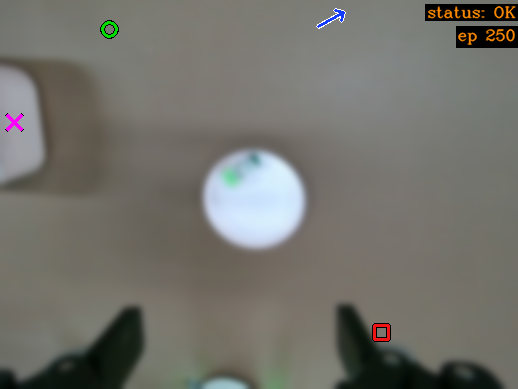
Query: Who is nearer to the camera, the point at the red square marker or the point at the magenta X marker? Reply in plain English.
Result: The point at the magenta X marker, by the look of it.
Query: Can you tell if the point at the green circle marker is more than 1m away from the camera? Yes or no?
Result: No.
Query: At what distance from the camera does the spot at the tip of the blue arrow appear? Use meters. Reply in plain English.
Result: Estimated at 0.514m.
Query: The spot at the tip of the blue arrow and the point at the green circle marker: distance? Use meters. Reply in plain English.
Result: ~0.400m
